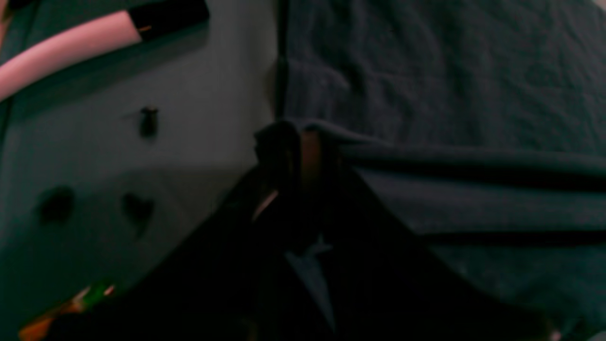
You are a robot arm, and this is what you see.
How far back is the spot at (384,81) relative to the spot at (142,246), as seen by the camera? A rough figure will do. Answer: 3 cm
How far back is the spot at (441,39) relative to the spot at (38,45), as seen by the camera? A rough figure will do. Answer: 4 cm
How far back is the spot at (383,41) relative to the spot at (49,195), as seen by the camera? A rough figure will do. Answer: 4 cm
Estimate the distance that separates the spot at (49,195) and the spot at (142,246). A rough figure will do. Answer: 6 cm
